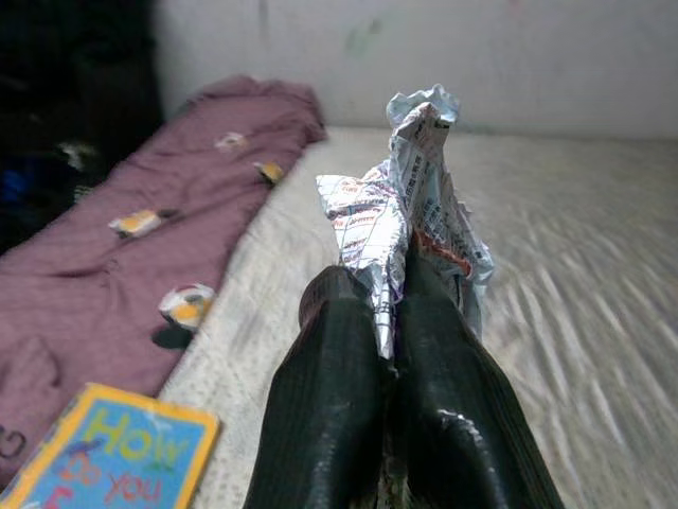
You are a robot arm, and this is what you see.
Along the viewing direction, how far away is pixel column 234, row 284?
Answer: 724 millimeters.
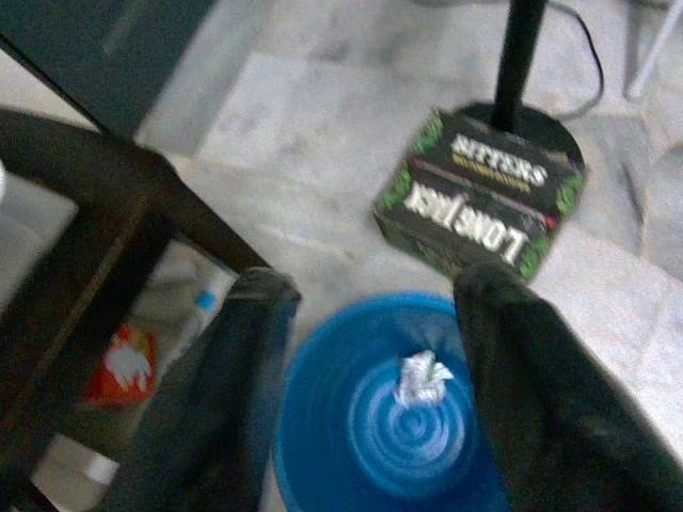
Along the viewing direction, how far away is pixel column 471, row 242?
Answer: 573 millimeters.
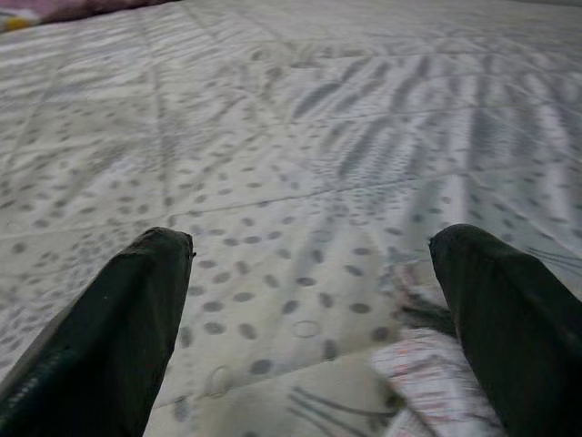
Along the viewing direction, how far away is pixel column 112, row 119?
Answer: 307 millimeters.
